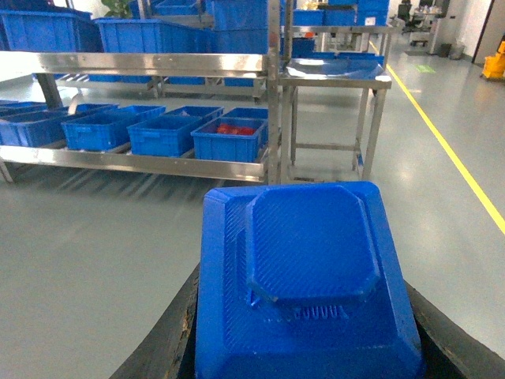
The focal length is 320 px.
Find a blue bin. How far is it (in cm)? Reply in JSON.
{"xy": [305, 300], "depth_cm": 6.2}
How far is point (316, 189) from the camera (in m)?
0.075
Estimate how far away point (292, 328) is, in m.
0.064
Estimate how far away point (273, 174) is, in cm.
190.6
